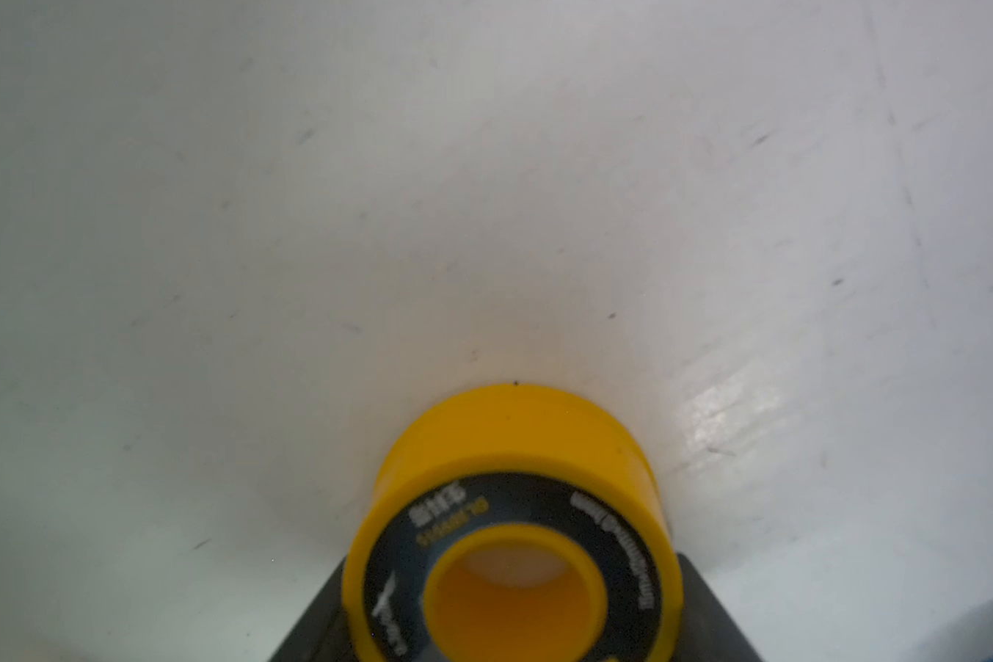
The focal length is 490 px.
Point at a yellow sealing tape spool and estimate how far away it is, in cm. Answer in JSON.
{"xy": [450, 605], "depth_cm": 8.3}
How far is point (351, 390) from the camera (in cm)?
8.9
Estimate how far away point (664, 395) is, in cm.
8.6
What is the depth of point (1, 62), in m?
0.08
